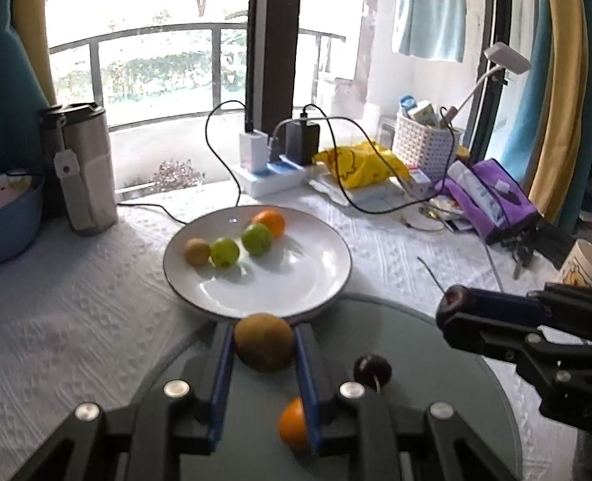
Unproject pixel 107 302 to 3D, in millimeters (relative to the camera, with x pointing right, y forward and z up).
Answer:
(-176, 235, -57)

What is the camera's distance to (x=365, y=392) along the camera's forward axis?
7.6cm

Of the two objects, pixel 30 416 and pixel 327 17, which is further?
pixel 327 17

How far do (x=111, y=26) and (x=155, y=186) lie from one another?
1049mm

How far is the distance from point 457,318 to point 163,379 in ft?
0.639

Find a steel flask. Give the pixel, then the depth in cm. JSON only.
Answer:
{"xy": [86, 170], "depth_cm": 26.6}

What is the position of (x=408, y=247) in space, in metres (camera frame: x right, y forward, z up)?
(0.142, 0.357, -0.008)

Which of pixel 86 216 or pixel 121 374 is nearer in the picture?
pixel 121 374

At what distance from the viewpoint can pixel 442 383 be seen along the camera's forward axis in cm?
20.6

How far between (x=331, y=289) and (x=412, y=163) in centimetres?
34.5

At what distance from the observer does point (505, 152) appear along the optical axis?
98.5 centimetres

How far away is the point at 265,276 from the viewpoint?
282 millimetres

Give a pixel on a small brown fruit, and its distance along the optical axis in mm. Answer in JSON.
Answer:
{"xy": [263, 341], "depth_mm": 105}

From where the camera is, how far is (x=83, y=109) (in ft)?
0.787

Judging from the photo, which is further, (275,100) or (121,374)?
(275,100)

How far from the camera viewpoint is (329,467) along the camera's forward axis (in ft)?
0.490

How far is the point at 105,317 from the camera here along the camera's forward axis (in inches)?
8.68

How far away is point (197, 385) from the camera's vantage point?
76 mm

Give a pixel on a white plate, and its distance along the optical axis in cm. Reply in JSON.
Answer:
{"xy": [311, 287], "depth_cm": 27.6}

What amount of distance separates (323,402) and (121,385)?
0.182m
